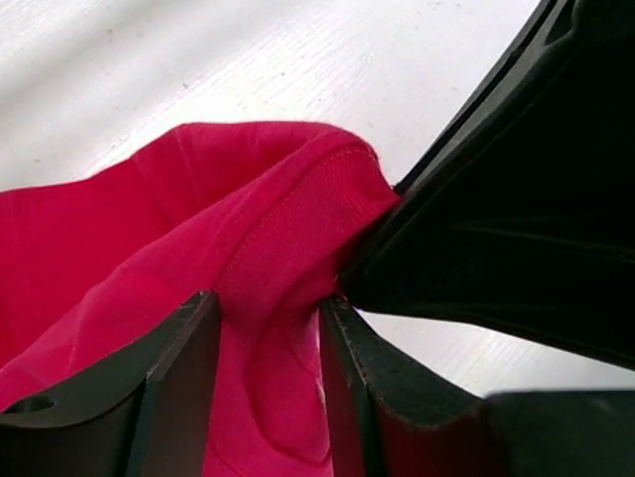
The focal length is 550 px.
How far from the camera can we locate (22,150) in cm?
31.2

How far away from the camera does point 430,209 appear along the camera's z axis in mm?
106

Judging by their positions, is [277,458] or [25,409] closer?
[25,409]

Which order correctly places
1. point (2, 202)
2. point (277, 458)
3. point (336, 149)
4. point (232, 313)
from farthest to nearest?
point (2, 202), point (277, 458), point (232, 313), point (336, 149)

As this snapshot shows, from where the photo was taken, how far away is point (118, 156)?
0.322 m

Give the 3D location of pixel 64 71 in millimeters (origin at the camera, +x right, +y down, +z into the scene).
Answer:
(-156, -103, 325)

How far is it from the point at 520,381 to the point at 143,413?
31.5 centimetres

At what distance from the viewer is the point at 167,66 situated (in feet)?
1.112

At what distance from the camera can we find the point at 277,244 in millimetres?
132

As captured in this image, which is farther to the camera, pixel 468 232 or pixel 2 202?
pixel 2 202

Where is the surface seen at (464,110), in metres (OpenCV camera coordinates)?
(0.028, -0.025, 0.106)

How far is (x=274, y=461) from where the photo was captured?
16.7 centimetres

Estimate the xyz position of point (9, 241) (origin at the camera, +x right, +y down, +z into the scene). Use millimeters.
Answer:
(-176, 2, 300)

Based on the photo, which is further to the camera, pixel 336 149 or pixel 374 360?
pixel 336 149

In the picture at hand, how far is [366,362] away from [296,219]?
45 mm

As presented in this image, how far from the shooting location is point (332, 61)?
36.1cm

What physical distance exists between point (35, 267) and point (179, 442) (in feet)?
0.802

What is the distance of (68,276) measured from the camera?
302 mm

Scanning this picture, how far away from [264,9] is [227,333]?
0.905ft

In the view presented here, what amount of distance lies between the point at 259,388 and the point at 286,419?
15mm

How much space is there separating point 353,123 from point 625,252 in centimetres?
27.6

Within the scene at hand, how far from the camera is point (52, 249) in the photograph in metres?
0.303

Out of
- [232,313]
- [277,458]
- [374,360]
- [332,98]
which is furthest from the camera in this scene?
[332,98]
